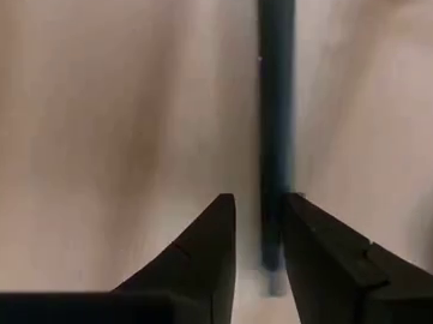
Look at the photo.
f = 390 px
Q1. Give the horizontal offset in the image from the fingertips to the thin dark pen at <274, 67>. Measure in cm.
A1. It comes to 0.2 centimetres to the right.

